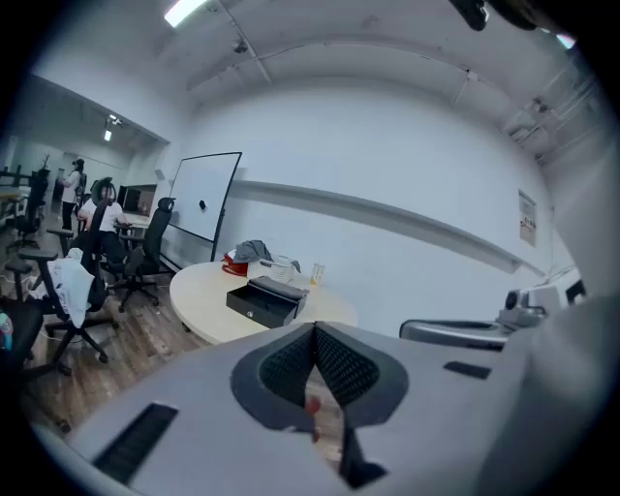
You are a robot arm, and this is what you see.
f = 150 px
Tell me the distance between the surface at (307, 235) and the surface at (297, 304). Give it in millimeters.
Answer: 794 mm
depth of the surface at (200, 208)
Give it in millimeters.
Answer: 1247 mm
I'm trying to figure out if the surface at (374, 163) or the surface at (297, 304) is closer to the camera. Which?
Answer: The surface at (297, 304)
